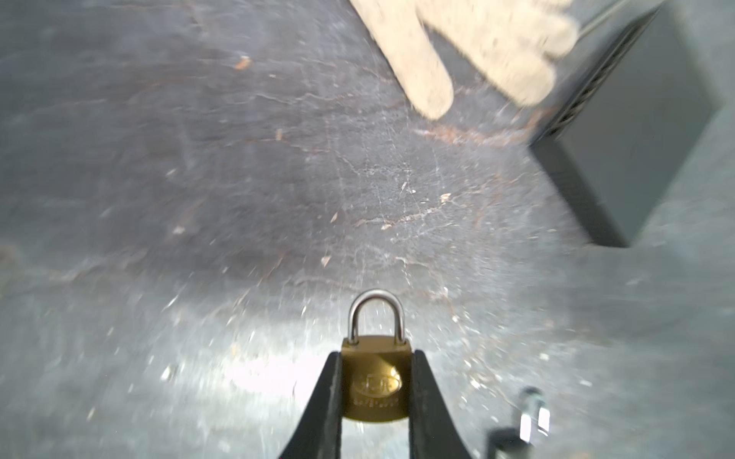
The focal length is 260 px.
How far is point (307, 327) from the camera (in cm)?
15.1
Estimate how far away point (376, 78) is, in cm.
16.1
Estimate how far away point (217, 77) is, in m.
0.137
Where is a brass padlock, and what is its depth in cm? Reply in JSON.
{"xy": [376, 357], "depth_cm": 8.6}
